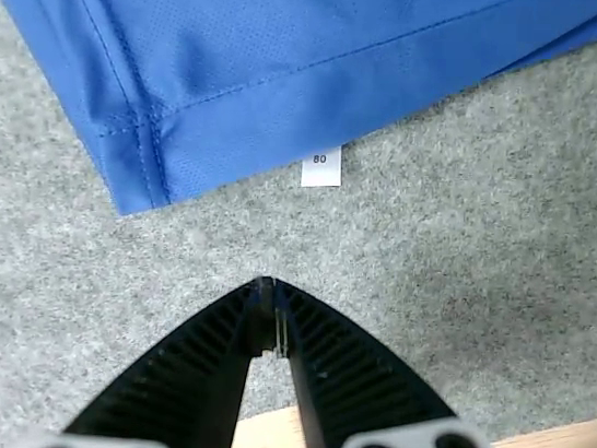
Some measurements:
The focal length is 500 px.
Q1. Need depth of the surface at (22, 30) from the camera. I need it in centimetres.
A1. 15.9cm.

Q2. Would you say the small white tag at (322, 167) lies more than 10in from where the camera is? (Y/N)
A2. N.

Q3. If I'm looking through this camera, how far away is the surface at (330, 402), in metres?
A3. 0.088m.

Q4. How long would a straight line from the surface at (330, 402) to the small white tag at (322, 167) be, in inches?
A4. 4.1in.

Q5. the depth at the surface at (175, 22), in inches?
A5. 6.1in.

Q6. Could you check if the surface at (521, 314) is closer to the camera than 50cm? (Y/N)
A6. Y.

